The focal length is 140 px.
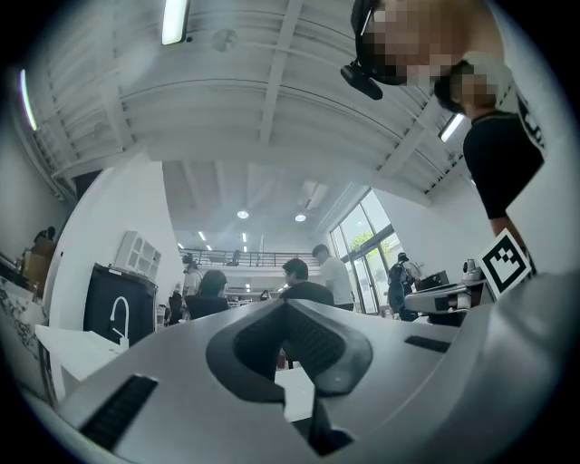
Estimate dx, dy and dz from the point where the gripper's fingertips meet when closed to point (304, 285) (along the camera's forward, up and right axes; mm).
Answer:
(1007, -400, 134)

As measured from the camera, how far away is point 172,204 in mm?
5275

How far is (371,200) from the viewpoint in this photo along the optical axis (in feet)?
14.808

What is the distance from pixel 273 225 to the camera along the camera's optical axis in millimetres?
6933

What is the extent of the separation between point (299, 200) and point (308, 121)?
15.445ft

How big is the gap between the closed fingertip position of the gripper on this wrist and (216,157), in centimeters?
163.5

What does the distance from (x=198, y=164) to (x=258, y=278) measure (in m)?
5.371

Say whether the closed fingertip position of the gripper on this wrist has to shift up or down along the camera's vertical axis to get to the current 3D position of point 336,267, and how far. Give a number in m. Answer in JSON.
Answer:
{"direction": "down", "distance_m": 0.350}

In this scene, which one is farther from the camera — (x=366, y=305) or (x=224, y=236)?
(x=224, y=236)

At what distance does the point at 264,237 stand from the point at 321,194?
3.487 m

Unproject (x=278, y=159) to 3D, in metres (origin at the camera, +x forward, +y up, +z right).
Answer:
(1.419, 0.810, -0.098)

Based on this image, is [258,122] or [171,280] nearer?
[258,122]

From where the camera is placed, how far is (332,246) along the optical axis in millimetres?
6367

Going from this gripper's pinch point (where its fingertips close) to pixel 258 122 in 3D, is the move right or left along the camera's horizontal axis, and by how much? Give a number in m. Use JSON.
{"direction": "left", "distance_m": 0.321}

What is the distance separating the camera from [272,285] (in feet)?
20.864

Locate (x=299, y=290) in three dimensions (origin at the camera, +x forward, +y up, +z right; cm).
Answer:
(108.1, -48.7, 10.1)

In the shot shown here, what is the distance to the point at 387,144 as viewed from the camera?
1.469m

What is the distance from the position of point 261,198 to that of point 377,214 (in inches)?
181.85

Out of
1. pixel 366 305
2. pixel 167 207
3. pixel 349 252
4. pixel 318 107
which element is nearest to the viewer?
pixel 318 107

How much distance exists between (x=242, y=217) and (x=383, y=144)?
5.828 meters

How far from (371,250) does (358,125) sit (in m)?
4.361

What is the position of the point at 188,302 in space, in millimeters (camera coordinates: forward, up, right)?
(959, -614, -868)

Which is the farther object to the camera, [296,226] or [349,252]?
[296,226]

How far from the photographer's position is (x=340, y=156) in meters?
1.645

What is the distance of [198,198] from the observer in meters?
5.438

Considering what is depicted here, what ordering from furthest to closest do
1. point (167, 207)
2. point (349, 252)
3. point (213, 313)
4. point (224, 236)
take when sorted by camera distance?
point (224, 236)
point (349, 252)
point (167, 207)
point (213, 313)

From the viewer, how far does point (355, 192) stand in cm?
489.6
